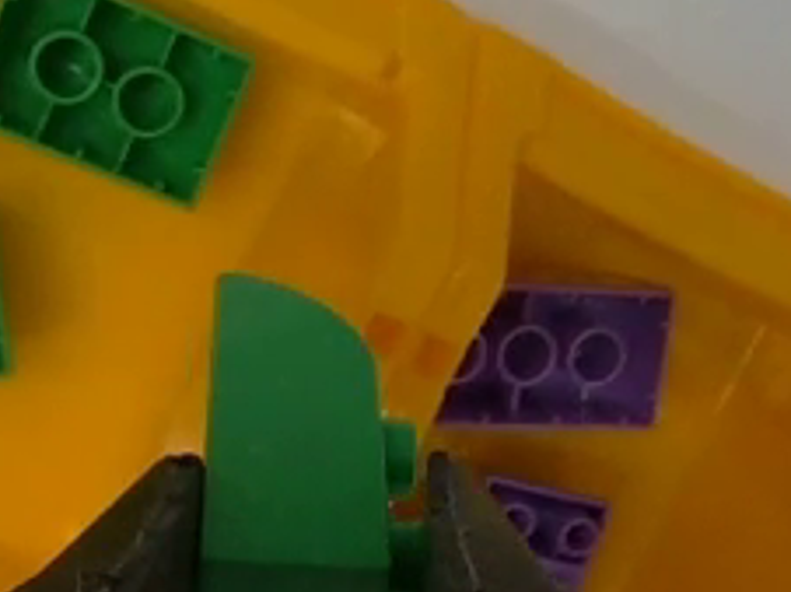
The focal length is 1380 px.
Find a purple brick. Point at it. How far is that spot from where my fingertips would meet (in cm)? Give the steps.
Where the fingertips would meet: pixel (310, 490), depth: about 14.9 cm
Purple brick: pixel (561, 352), depth: about 29.2 cm
Forward = object depth - fingertip depth = 29.2 - 14.9 = 14.3 cm
Right of the fingertips: about 4.8 cm
Down from the fingertips: about -1.2 cm
Straight-line distance = sqrt(forward^2 + right^2 + down^2) = sqrt(14.3^2 + 4.8^2 + (-1.2)^2) = 15.1 cm
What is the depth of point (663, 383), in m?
0.321
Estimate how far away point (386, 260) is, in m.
0.220
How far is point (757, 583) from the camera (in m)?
0.293
